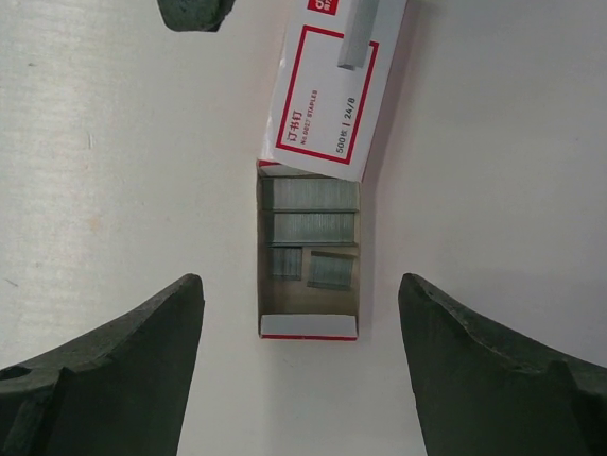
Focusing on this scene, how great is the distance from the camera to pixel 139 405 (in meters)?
0.09

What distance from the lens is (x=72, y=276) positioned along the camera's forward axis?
179 millimetres

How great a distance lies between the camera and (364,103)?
15.9 cm

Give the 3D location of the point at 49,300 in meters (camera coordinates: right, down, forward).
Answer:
(-0.101, 0.029, 0.180)

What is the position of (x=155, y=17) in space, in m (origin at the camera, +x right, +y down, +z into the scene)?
(-0.054, -0.077, 0.166)

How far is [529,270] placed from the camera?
0.18 meters

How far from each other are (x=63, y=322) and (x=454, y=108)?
0.17 m

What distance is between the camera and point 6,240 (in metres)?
0.18

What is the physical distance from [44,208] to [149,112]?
0.182 ft

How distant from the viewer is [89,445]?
0.07 meters

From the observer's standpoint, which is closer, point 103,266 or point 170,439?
point 170,439

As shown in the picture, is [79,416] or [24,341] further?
[24,341]

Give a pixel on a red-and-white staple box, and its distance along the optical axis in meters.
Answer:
(331,78), 0.158 meters

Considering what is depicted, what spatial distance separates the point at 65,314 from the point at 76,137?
69mm

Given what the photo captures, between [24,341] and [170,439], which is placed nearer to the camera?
[170,439]

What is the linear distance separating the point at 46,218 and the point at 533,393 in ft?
0.57

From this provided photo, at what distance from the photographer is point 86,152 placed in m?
0.17

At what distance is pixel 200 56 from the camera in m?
0.17
